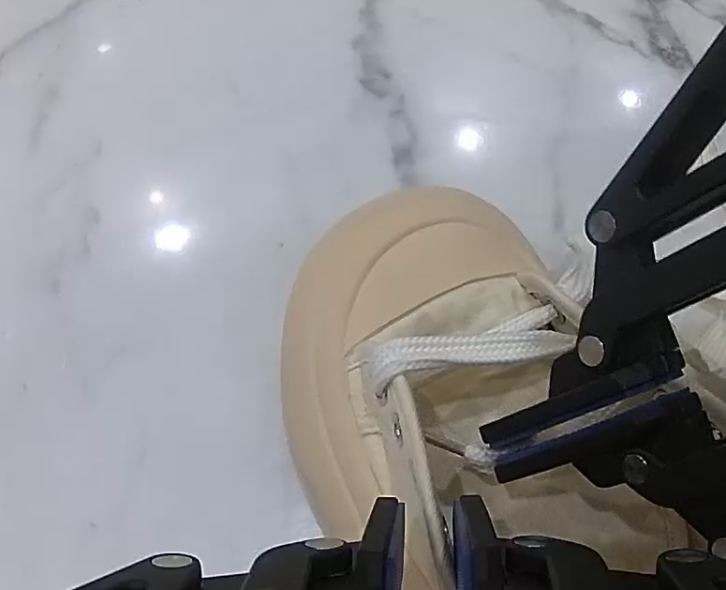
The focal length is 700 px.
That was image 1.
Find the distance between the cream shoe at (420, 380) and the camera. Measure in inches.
8.0 in.

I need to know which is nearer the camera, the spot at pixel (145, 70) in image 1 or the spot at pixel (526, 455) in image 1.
The spot at pixel (526, 455) in image 1.

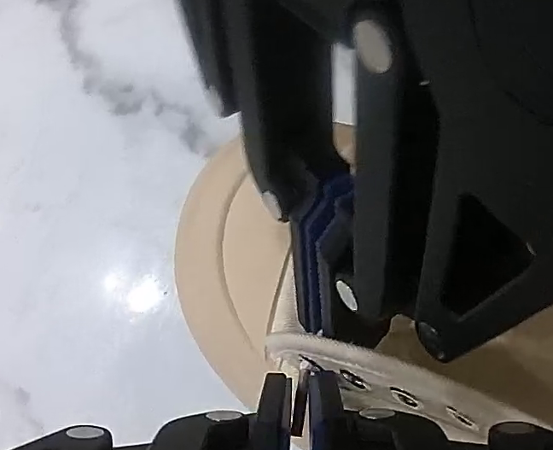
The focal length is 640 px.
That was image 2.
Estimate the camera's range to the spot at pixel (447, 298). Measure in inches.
3.7 in.

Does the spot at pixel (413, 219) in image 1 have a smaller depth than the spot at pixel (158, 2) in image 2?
Yes.

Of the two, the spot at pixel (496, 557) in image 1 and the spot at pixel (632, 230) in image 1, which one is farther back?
The spot at pixel (632, 230) in image 1.

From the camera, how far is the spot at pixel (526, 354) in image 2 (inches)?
6.4 in.

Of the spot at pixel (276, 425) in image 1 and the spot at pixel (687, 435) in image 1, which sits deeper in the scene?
The spot at pixel (276, 425) in image 1.

